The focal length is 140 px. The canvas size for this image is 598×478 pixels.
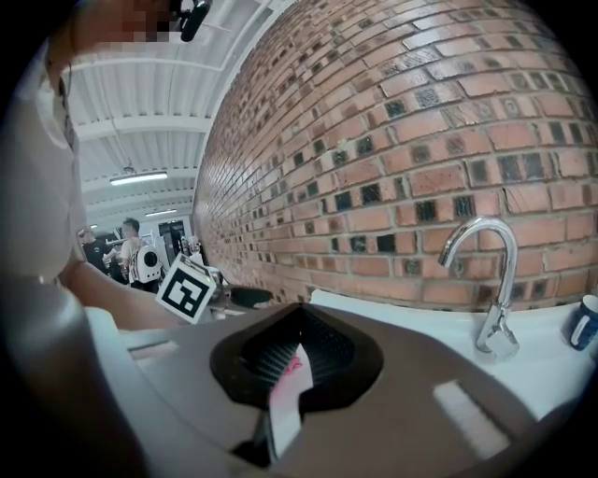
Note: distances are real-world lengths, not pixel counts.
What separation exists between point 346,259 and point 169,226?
16.497 ft

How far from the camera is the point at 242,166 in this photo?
30.64 inches

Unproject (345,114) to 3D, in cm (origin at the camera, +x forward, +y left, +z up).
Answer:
(30.1, -11.8, 32.7)

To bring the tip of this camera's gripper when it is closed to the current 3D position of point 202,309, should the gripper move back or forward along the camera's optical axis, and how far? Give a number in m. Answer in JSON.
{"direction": "forward", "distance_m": 0.040}

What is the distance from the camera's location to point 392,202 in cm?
28.0

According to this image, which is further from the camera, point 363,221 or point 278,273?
point 278,273

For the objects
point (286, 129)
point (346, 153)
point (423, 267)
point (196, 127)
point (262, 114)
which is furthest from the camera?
point (196, 127)

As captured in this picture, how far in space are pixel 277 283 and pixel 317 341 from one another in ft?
2.214

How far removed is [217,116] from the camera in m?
1.139

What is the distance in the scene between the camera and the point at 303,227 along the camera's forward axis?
50.2cm

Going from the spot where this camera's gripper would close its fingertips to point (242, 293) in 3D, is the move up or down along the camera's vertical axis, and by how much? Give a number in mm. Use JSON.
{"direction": "down", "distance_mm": 64}

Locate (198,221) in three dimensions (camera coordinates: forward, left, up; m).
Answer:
(3.296, 2.755, 0.379)

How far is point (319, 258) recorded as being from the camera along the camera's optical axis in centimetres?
47.5

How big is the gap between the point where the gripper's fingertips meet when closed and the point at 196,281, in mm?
134

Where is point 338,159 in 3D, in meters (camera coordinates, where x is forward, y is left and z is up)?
(0.351, -0.102, 0.210)

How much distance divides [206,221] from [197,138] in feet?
5.278

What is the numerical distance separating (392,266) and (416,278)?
0.205 ft

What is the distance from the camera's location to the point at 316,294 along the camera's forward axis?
487mm

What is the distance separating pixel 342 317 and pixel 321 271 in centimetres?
40.6

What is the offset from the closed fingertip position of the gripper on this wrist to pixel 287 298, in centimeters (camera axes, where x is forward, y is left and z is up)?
(57.5, 6.4, -26.6)

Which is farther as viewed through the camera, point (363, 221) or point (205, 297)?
point (363, 221)

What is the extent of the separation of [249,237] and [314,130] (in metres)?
0.699

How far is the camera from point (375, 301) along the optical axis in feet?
1.149

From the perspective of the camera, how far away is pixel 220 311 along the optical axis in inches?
6.61

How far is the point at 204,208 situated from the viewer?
219.9 cm

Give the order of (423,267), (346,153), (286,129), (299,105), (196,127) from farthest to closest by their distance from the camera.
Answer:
(196,127)
(286,129)
(299,105)
(346,153)
(423,267)

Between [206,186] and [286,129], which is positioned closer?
[286,129]
